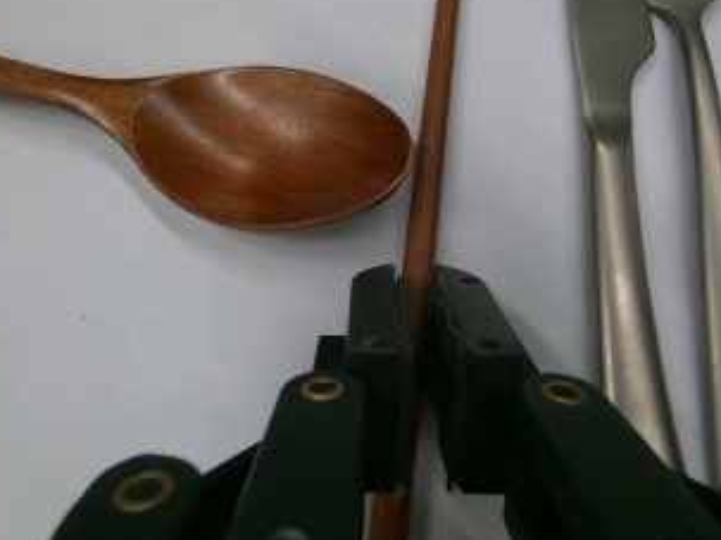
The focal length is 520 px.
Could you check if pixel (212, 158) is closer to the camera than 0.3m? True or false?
true
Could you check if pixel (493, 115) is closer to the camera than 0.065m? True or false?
false
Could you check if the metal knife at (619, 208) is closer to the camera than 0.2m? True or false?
true
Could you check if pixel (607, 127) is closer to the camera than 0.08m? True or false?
false
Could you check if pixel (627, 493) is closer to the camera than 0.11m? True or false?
true
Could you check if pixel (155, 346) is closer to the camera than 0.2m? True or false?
true
